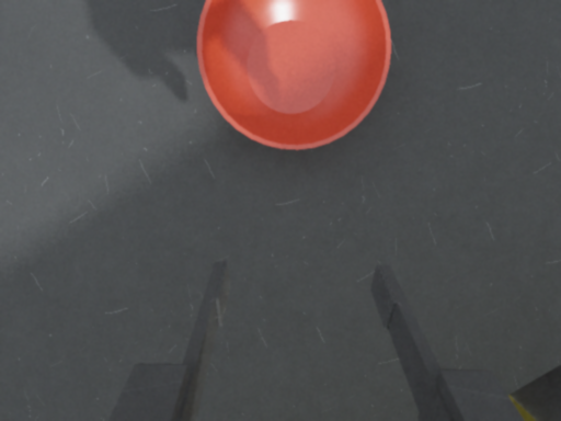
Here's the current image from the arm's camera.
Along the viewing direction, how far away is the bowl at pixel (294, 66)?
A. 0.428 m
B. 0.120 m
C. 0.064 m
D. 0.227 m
D
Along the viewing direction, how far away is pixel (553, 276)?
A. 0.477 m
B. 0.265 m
B
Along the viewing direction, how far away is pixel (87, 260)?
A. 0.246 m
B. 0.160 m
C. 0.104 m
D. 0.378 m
A
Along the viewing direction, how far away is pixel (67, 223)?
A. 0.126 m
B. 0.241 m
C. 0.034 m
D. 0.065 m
B
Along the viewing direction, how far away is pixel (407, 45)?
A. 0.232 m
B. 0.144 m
A
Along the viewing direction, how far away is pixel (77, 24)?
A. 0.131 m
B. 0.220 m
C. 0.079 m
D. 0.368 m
B
